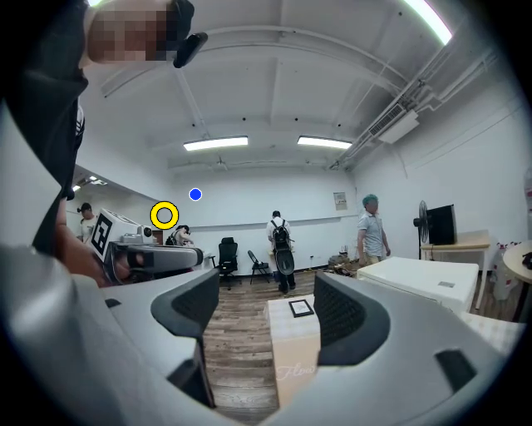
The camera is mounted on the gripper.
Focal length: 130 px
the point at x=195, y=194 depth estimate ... 3.3 m
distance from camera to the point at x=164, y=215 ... 3.0 m
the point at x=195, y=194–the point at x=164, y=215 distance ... 1.1 m
